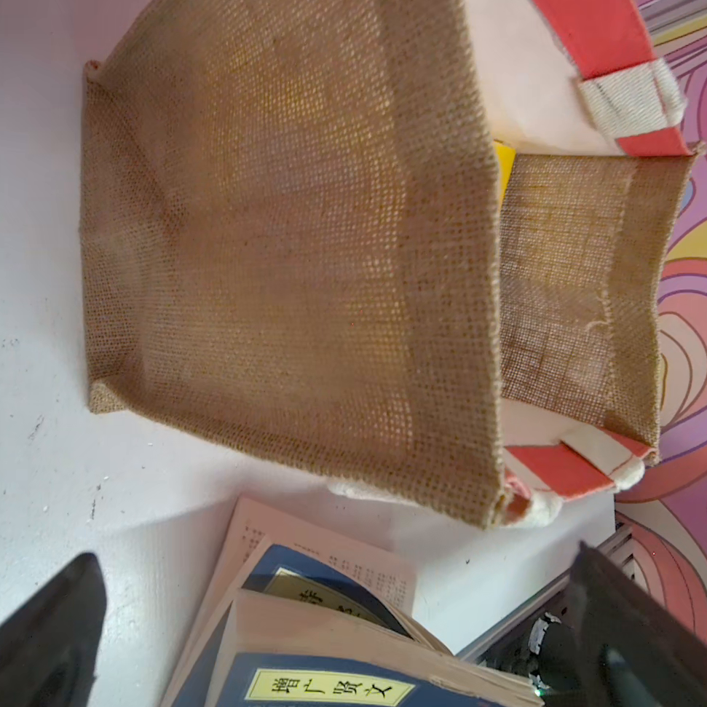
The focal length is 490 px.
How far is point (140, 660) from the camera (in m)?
0.290
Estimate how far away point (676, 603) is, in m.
0.729
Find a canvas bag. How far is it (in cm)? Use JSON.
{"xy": [323, 298], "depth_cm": 15.8}
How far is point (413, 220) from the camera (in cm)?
13.6
